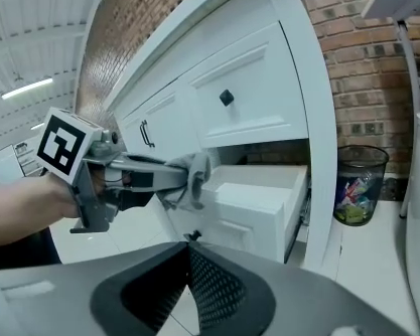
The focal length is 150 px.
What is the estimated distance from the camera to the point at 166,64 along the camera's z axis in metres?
0.385

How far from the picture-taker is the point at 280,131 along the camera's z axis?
296 mm

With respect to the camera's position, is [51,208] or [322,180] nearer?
[51,208]

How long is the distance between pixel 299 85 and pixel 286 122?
7.2 centimetres

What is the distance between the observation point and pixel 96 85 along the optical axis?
6.554 ft

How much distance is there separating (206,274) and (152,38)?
515 mm

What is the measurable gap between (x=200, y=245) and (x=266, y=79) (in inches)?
12.00

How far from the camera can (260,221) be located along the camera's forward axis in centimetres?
14.7

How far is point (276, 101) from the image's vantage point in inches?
10.93

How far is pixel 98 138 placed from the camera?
0.160 m

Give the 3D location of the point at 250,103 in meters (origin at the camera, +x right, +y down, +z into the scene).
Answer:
(0.088, -0.135, 0.311)

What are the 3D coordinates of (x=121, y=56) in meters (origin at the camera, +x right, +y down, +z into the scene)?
(-0.924, -1.227, 1.263)

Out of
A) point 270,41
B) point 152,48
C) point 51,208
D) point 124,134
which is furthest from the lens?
point 124,134

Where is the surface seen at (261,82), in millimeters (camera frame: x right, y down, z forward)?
(105, -169, 276)

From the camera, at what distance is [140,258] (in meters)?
0.073

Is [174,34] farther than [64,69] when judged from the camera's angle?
No

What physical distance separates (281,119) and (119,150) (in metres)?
0.298

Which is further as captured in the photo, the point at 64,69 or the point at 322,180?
the point at 64,69

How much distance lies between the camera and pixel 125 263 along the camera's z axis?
0.210 ft

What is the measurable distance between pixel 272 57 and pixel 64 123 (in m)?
0.337

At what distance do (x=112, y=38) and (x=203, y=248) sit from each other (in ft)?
7.305

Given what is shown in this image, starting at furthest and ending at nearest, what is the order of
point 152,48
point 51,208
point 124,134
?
point 124,134 → point 152,48 → point 51,208

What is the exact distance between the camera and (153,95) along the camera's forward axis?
1.600 feet
